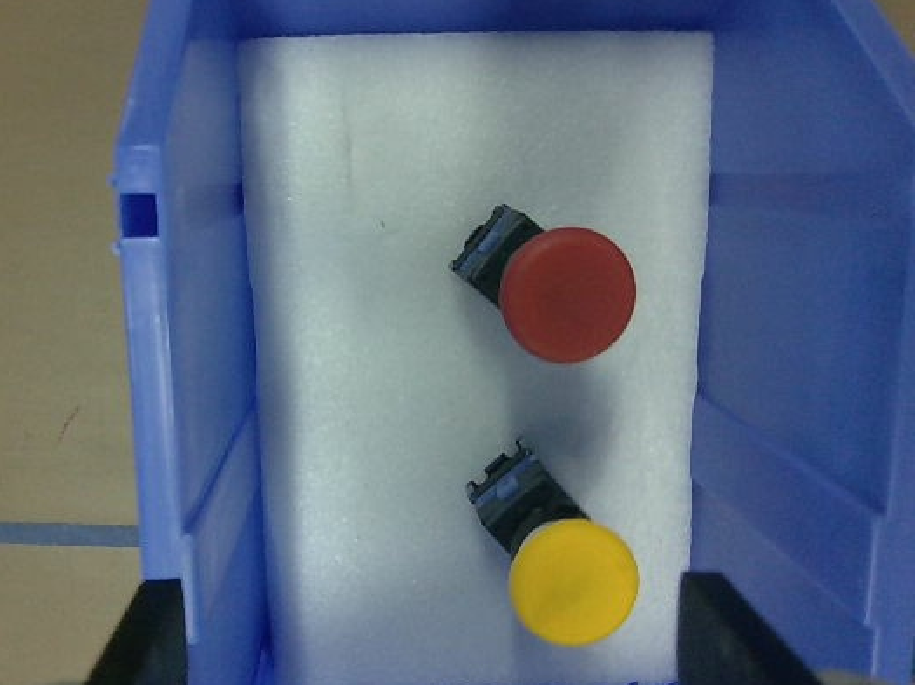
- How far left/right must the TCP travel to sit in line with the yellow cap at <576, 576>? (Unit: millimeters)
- Right by 50mm
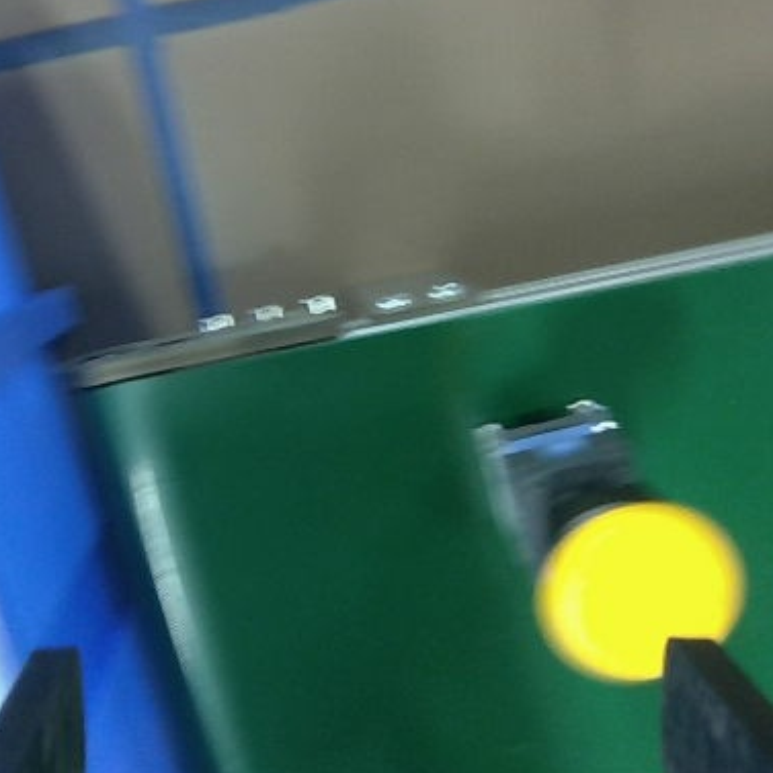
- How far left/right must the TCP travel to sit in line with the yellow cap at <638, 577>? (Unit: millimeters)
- Right by 69mm
